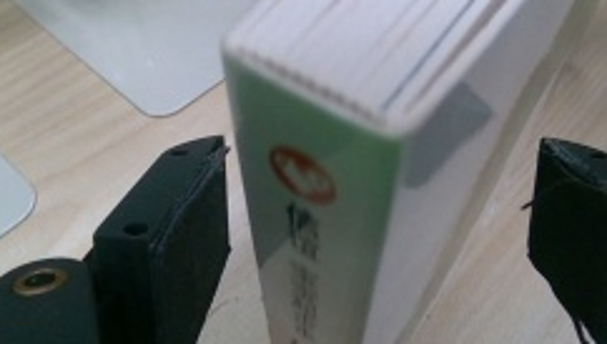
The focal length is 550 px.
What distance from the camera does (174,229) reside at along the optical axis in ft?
0.243

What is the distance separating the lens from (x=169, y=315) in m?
0.074

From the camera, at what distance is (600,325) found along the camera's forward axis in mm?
75

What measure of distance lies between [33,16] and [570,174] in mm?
225

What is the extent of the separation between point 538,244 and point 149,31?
185 millimetres

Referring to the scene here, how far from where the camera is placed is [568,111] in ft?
0.676

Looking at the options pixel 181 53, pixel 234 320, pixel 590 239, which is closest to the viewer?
pixel 590 239

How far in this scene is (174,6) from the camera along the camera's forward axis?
237 millimetres

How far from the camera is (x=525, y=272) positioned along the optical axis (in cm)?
16.9

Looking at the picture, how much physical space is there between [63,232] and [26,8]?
11.4 centimetres

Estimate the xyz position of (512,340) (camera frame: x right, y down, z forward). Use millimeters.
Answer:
(61, 49, 157)

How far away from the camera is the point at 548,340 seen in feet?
0.515

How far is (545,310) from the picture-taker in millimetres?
162

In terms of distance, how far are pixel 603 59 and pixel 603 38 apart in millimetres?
14

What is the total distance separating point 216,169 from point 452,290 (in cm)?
10.3

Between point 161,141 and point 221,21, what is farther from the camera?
point 221,21

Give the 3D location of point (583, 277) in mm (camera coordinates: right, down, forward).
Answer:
(42, 16, 80)

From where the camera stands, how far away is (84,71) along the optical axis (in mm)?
215

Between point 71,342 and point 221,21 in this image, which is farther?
point 221,21

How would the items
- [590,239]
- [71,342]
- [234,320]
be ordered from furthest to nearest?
[234,320] → [590,239] → [71,342]

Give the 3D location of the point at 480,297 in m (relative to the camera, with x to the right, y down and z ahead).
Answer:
(0.054, 0.038, 0.164)

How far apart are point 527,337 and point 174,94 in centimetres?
14.7

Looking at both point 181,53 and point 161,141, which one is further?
point 181,53
